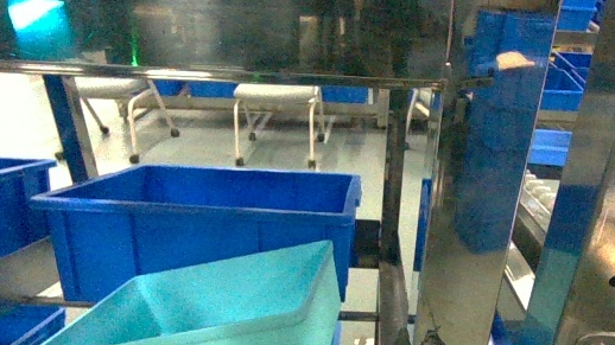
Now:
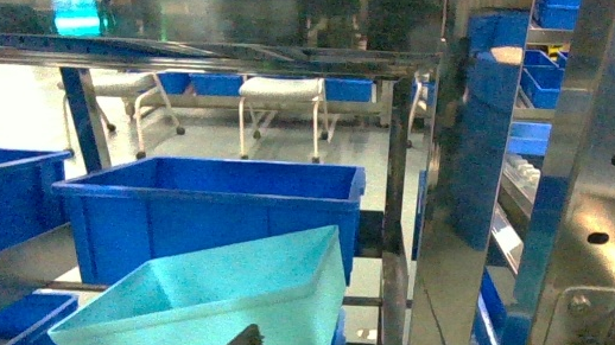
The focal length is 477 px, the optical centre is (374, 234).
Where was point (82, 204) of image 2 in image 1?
[63, 218]
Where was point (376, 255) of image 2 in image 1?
[373, 265]
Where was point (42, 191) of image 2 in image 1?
[25, 202]
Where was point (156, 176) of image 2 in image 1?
[143, 186]
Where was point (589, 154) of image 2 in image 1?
[614, 189]
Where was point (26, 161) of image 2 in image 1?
[8, 171]
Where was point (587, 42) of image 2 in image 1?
[613, 61]
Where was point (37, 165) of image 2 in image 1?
[19, 175]
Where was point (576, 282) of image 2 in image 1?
[595, 328]
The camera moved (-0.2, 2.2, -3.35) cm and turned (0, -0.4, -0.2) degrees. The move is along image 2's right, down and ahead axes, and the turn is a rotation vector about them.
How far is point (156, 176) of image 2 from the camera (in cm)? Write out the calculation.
Same point in image 1: (143, 186)
Lens distortion: small
Without the rotation = (143, 186) rotated by (0, 0.4, 0.2) degrees = (147, 185)
Disparity in x = 147 - 156 = -9 px, too small to triangulate
Depth ≈ 106.3 cm
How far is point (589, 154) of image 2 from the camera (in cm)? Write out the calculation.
Same point in image 1: (614, 189)
Lens distortion: small
Without the rotation = (614, 189) rotated by (0, 0.4, 0.2) degrees = (618, 190)
Disparity in y = 190 - 154 = 36 px
Pixels from centre = 190 - 234 = -44 px
Depth = (focal length × move down - pixels from centre × move ahead) / disparity = (477 × 2.2 - (-44) × (-3.35)) / 36 = (1049.4 - 147.4) / 36 = 902 / 36 = 25.1 cm
